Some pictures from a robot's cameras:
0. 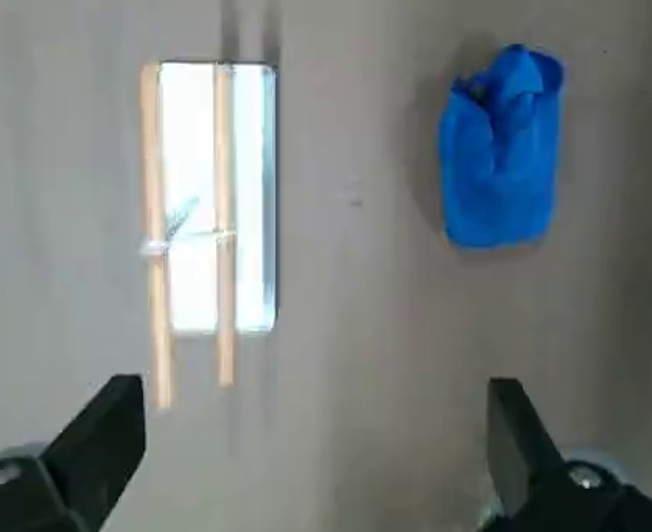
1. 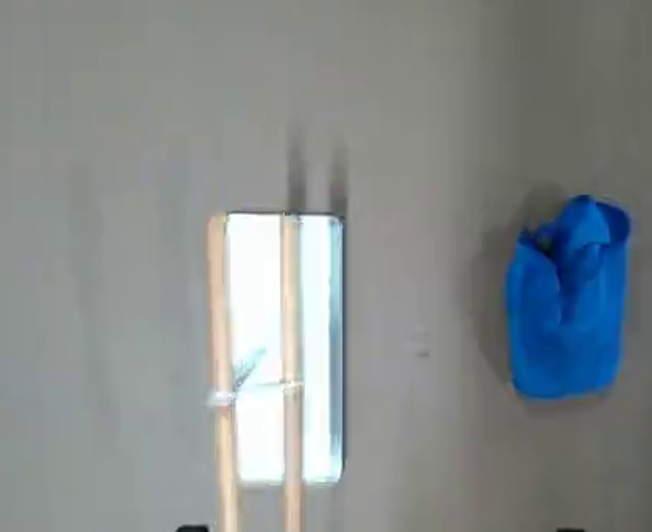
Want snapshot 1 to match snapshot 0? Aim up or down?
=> down
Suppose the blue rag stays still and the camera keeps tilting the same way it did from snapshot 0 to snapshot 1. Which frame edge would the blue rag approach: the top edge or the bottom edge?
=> the bottom edge
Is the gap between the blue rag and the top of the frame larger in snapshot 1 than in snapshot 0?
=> yes
